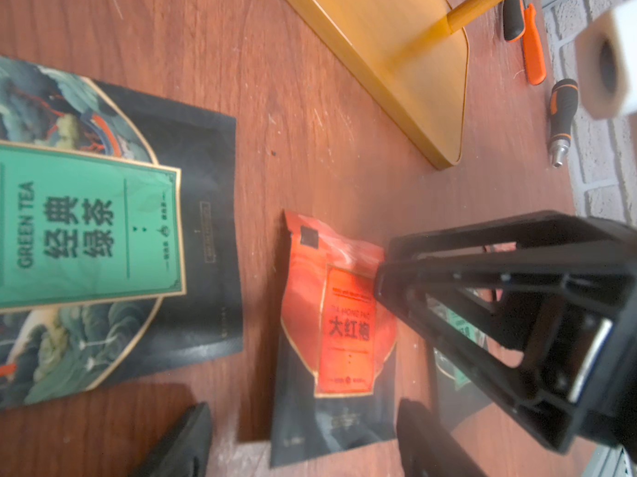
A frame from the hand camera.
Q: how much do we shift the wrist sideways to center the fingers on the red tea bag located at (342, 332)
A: 0.015 m to the right
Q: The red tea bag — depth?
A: 0.134 m
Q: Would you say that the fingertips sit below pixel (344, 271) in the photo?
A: yes
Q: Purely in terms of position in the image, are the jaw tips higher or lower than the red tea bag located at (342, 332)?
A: lower
